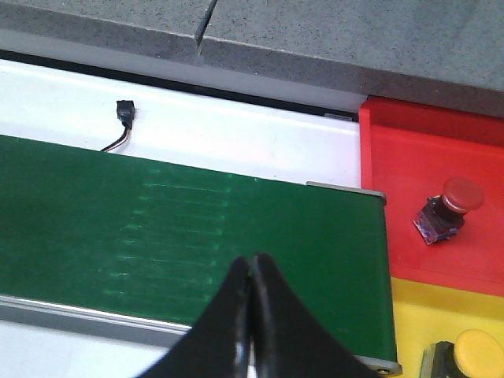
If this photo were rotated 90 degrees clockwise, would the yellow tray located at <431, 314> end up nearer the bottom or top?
Bottom.
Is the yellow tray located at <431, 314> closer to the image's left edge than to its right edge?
No.
